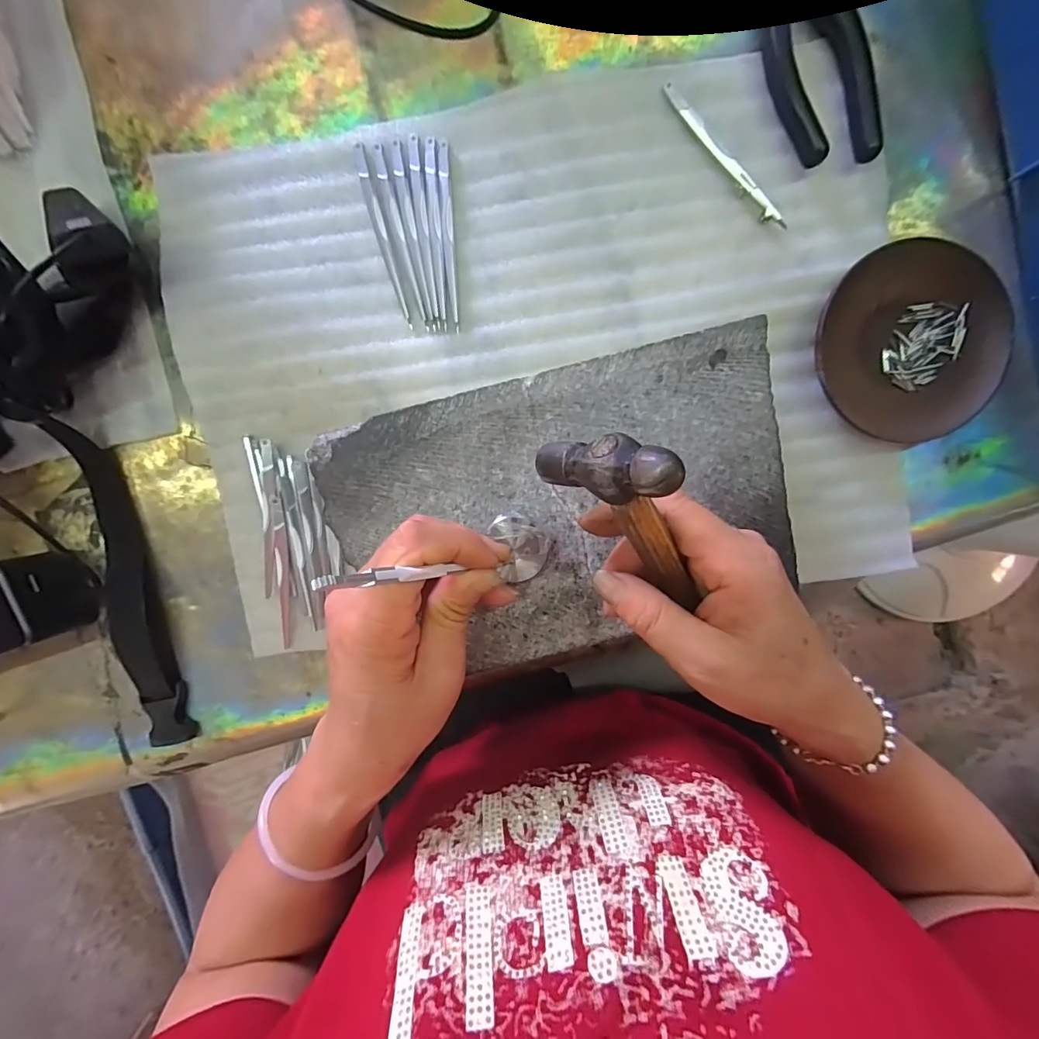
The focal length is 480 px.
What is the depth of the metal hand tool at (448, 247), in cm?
28.9
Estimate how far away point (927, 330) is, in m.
0.283
